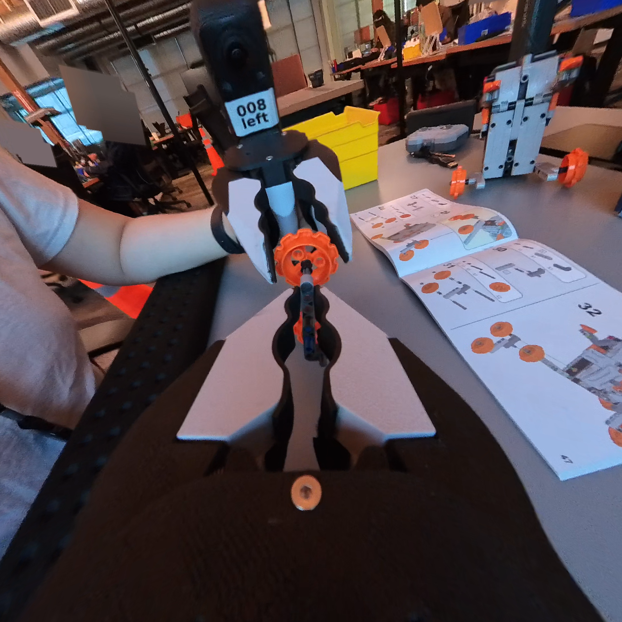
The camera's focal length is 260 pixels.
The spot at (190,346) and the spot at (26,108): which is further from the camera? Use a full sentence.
Checking the spot at (190,346) against the spot at (26,108), the farther from the camera turns out to be the spot at (26,108).
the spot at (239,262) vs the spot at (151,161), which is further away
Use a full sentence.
Of the spot at (239,262) and the spot at (151,161), the one farther from the camera is the spot at (151,161).
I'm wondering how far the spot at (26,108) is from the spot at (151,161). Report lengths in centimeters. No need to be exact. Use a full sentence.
The actual distance between the spot at (151,161) and the spot at (26,108) is close to 377 cm.
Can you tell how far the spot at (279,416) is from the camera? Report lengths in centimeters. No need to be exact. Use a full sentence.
From the lens, the spot at (279,416) is about 7 cm away.
